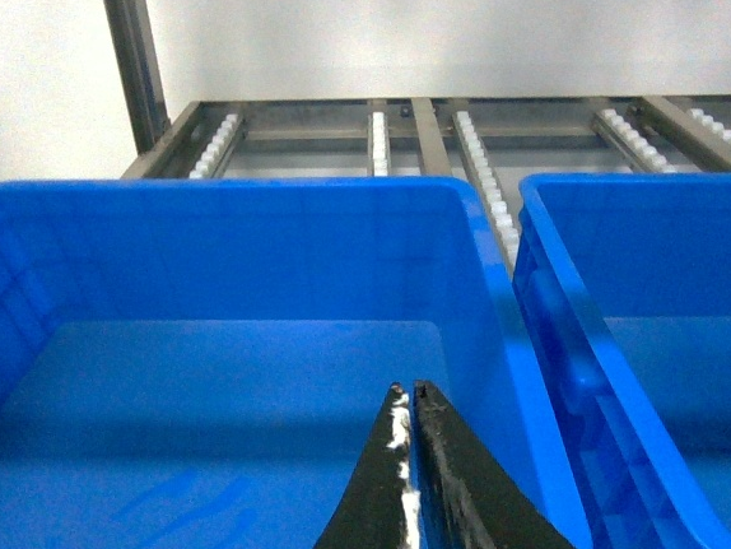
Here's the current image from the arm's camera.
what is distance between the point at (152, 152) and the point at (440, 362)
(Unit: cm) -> 62.4 cm
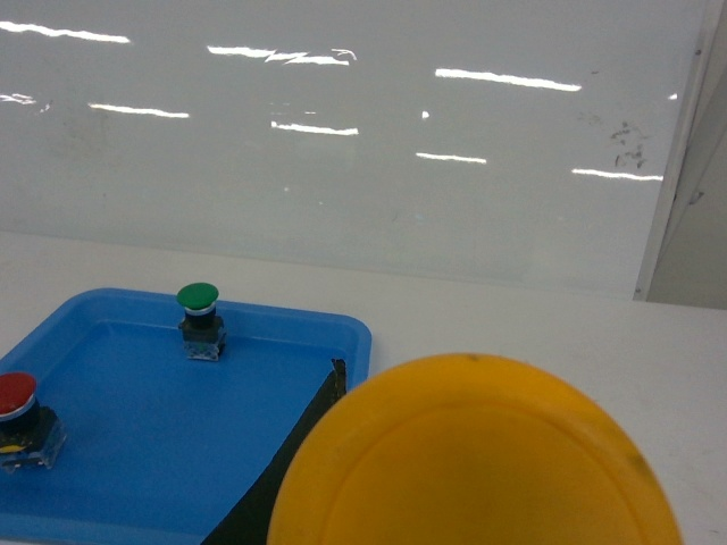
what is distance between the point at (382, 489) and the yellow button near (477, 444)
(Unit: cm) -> 1.6 cm
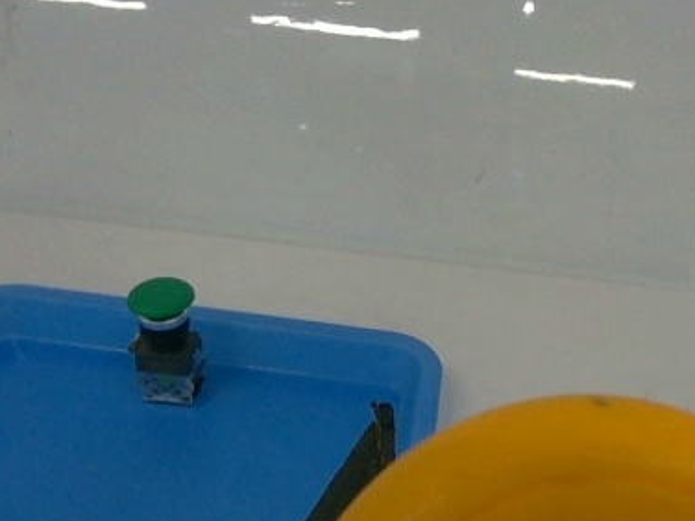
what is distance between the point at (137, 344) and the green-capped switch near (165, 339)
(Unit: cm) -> 2.4 cm
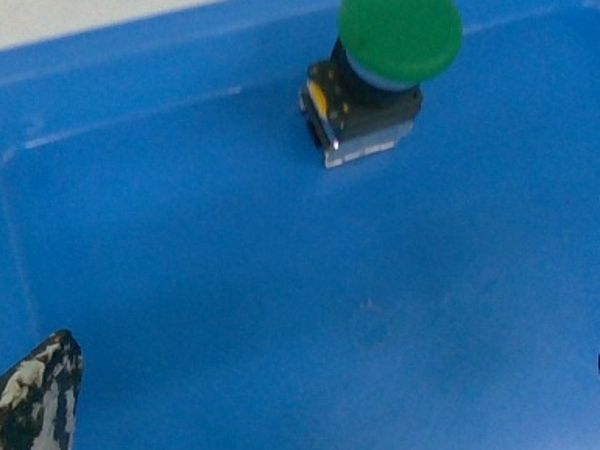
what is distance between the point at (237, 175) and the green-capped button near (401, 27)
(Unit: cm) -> 8.8 cm
